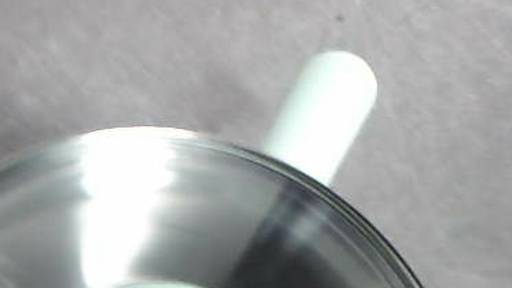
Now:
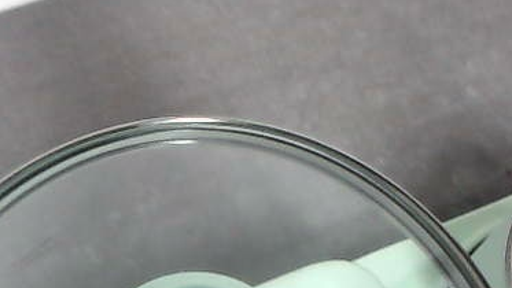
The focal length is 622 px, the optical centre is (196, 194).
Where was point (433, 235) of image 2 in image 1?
moved
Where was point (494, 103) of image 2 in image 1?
[57, 108]
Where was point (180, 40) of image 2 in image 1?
out of view
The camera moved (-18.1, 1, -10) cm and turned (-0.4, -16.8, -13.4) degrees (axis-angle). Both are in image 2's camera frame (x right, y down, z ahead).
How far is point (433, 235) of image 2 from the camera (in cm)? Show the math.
In image 1: it moved, so can't triangulate
Depth ≈ 16.4 cm
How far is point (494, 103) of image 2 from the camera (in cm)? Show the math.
In image 1: (57, 108)
Lens distortion: small
Without the rotation = (57, 108) rotated by (0.4, 16.8, 13.4) degrees = (264, 97)
Disparity in x = 264 - 494 = -230 px
Pixels from centre = 264 - 196 = 68 px
Depth = (focal length · move right - pixels from centre · move ahead) / disparity = (622 · (-18.1) - 68 · (-10)) / (-230) = (-11258.2 - (-680)) / (-230) = -10578.2 / (-230) = 46.0 cm
